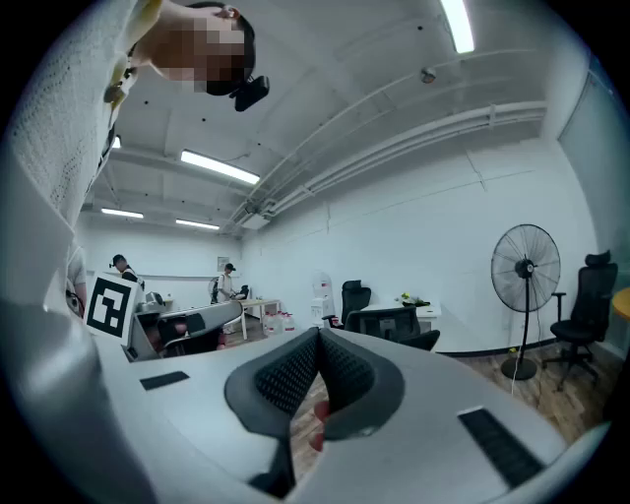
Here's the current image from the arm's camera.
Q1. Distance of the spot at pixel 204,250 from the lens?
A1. 212.0 inches.

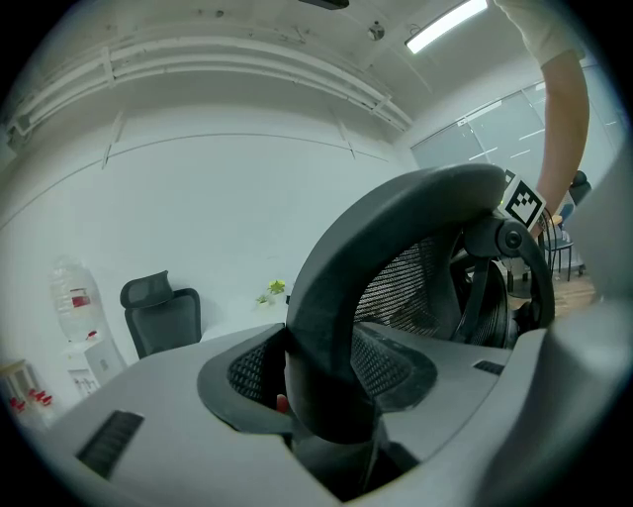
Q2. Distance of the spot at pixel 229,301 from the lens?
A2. 37.6 inches.

